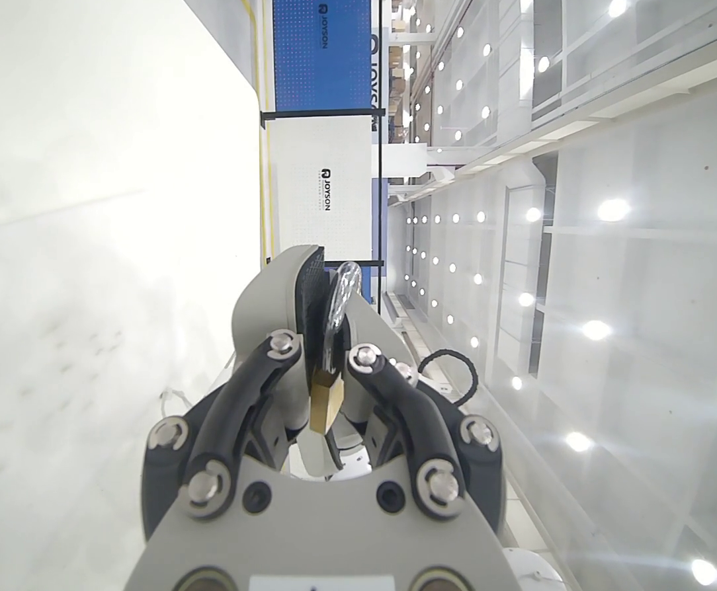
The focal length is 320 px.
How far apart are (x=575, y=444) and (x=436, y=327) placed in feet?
11.682

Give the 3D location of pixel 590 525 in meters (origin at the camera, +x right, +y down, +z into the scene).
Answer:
(3.009, 2.975, 4.183)

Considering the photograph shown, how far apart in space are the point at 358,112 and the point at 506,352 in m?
4.843

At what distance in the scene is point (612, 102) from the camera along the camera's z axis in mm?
3362

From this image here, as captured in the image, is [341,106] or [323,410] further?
[341,106]

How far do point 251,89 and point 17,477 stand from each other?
61.8cm

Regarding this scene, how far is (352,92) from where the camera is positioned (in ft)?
7.798

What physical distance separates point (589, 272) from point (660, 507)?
2.731 meters

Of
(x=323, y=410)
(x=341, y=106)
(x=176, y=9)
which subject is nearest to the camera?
(x=323, y=410)

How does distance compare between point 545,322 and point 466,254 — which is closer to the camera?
point 545,322

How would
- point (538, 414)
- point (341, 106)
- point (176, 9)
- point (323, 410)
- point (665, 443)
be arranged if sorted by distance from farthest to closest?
point (538, 414), point (665, 443), point (341, 106), point (176, 9), point (323, 410)

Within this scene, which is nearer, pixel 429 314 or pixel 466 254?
pixel 466 254

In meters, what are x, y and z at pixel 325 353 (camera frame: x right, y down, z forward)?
(-0.012, 0.021, 0.116)

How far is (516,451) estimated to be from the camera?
538.6 cm

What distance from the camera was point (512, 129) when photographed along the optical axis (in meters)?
4.833

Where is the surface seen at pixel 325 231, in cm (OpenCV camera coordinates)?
(-29.1, -55.9, 274.9)

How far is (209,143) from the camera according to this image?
39.5 cm

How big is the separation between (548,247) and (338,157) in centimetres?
376.2

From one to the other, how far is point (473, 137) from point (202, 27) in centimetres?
660.2

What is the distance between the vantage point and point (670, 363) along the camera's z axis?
3.368m

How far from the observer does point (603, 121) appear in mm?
3864

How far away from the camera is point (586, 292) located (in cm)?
429.4

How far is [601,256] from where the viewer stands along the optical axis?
4.061 m
